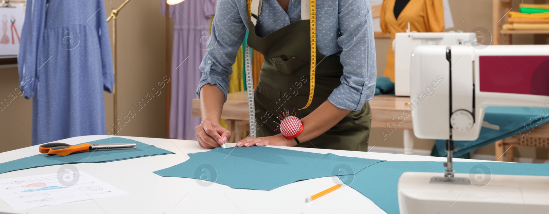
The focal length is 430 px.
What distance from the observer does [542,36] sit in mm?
3662

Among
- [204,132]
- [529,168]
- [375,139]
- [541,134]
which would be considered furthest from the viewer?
[375,139]

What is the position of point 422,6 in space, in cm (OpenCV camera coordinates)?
(123, -83, 359)

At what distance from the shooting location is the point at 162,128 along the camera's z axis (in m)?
4.22

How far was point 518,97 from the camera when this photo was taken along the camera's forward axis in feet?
2.73

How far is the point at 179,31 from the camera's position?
3736 mm

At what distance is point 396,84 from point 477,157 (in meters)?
2.01

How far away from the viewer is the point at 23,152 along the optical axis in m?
1.32

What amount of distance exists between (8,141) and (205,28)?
167 cm

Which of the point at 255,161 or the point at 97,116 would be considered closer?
the point at 255,161

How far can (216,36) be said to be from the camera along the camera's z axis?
1648mm

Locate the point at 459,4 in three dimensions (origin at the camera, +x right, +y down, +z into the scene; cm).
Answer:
(175, -96, 408)

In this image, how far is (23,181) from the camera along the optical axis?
0.99 meters

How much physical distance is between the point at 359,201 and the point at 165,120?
363 cm

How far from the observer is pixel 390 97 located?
271 centimetres

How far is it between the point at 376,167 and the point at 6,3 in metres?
2.41

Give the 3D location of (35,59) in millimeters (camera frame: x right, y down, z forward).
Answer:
(-1268, -252, 2291)

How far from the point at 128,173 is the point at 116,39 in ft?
6.81

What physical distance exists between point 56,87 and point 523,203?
7.59 feet

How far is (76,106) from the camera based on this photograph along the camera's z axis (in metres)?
2.38

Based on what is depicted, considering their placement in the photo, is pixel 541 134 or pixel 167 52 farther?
pixel 167 52

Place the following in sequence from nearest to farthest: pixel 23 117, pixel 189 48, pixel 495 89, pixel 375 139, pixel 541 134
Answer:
pixel 495 89 → pixel 541 134 → pixel 23 117 → pixel 189 48 → pixel 375 139
